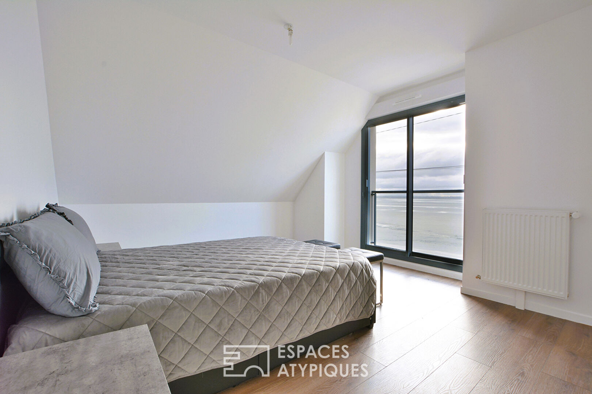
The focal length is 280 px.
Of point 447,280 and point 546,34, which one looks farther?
point 447,280

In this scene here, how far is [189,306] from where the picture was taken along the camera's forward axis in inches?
53.5

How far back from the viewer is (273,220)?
5.05 metres

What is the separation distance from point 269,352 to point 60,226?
1.33 m

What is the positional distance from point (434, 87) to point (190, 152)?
10.7 ft

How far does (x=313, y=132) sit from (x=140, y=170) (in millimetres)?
2363

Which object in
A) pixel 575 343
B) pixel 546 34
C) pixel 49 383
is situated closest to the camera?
pixel 49 383

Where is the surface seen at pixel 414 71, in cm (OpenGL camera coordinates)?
(147, 156, -343)

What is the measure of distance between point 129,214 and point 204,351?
2.90 metres

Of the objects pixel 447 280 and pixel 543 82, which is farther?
pixel 447 280

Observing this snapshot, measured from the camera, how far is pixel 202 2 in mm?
2141

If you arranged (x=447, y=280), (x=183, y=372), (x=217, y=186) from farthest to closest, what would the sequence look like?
(x=217, y=186) → (x=447, y=280) → (x=183, y=372)

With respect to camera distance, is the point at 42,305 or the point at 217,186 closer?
the point at 42,305

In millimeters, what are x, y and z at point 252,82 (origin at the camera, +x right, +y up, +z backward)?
(-487, 1273, -3078)

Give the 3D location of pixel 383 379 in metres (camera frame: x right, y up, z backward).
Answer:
(0.51, -1.06, -1.60)

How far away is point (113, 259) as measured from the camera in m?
2.02

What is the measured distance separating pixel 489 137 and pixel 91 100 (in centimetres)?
390

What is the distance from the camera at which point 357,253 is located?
2.70 metres

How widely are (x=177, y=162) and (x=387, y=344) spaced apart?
118 inches

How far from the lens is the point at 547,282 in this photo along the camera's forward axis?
7.93 ft

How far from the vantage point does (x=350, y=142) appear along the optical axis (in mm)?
4766

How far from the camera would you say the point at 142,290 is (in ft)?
4.59

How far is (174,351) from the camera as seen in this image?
51.0 inches
